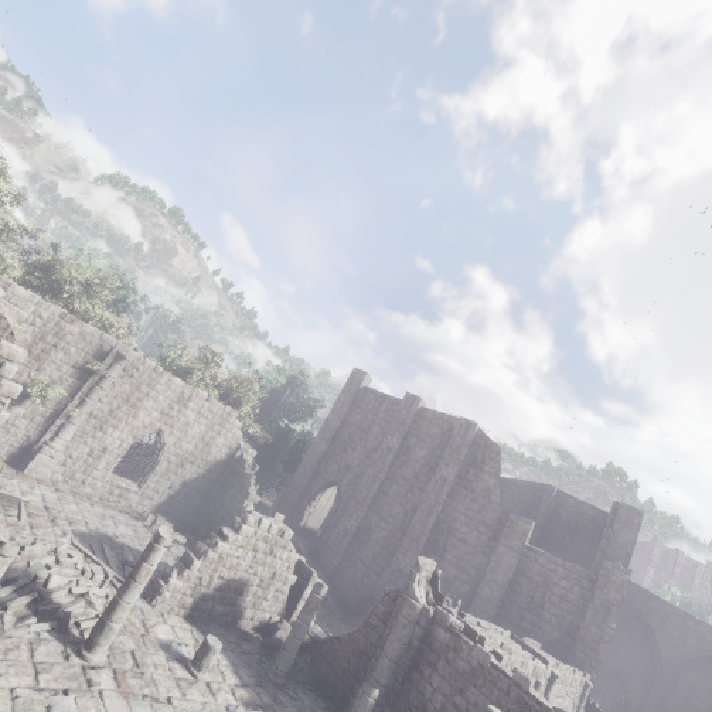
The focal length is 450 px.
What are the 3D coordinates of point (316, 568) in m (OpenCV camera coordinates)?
(-2.48, 13.01, 29.10)

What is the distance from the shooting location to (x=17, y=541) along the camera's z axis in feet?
47.2

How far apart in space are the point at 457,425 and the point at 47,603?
23650 millimetres

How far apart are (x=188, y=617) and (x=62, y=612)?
5.31 metres

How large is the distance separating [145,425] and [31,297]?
27.2 feet

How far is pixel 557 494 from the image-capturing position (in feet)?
117

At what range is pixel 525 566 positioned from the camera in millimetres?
26418

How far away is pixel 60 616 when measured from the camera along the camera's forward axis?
502 inches

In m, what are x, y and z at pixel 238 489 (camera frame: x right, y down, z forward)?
(-6.75, 7.54, 26.56)

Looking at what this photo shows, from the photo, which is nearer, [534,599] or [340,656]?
[340,656]

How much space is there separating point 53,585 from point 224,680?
5.98 meters

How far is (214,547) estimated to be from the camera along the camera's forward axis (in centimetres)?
1724

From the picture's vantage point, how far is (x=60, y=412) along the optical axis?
2139 cm

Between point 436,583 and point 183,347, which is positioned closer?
point 436,583

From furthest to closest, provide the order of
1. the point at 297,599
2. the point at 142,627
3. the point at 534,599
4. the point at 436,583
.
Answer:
the point at 534,599 → the point at 297,599 → the point at 436,583 → the point at 142,627

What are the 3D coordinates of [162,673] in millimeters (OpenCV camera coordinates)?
(-5444, 8822, 13380)

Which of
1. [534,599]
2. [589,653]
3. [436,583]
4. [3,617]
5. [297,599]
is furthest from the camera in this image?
[534,599]

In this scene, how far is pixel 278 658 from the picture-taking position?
1670 cm

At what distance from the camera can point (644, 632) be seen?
3108 centimetres

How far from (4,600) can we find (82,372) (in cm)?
1177

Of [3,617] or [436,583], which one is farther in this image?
[436,583]

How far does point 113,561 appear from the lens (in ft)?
57.5

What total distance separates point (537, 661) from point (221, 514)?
54.8ft
